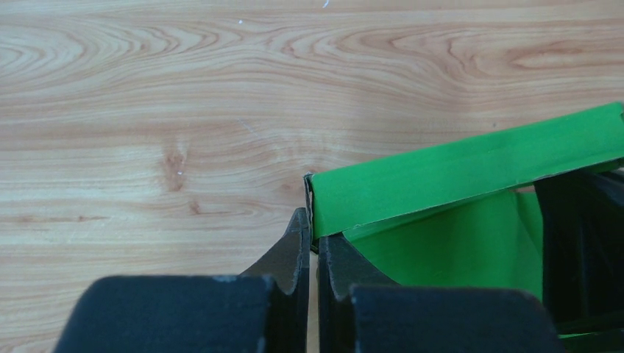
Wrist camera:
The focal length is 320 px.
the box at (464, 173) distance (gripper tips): 7 cm
